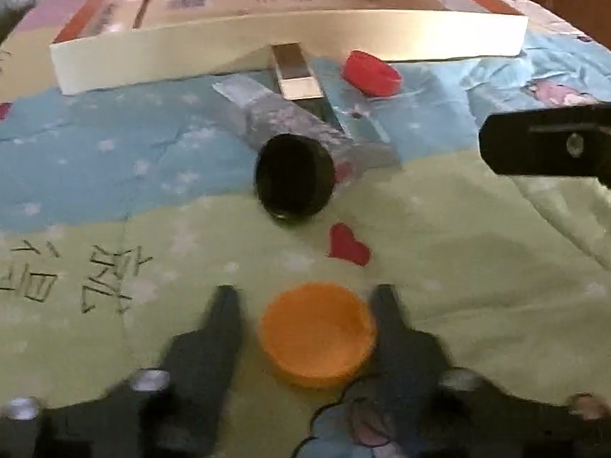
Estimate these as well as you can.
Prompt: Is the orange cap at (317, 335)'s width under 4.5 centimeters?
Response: yes

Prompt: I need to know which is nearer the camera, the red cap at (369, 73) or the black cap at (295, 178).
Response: black cap

